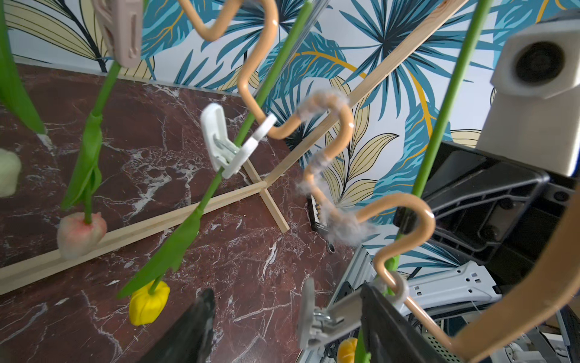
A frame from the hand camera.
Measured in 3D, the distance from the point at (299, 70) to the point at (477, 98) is 56.9 cm.
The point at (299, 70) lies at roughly 80.4 cm from the camera.
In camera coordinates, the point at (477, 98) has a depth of 54.3 cm.
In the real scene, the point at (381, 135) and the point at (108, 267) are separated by 74.6 cm, point to point.
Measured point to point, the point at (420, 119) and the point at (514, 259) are 59.2 cm apart.
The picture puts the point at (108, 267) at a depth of 30.1 cm.
